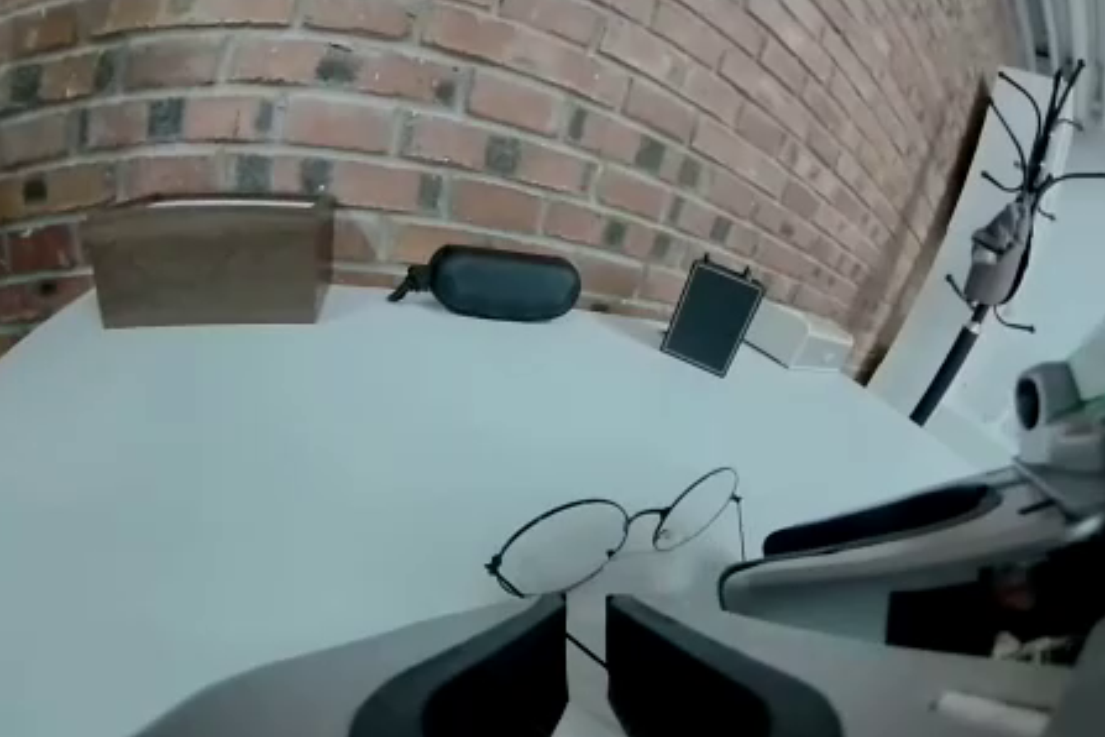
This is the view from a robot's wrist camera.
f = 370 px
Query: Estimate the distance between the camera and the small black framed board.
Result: The small black framed board sits about 0.404 meters away.
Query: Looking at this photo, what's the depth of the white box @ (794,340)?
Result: Roughly 0.578 meters from the viewpoint.
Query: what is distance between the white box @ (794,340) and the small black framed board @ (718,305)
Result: Roughly 0.265 meters.
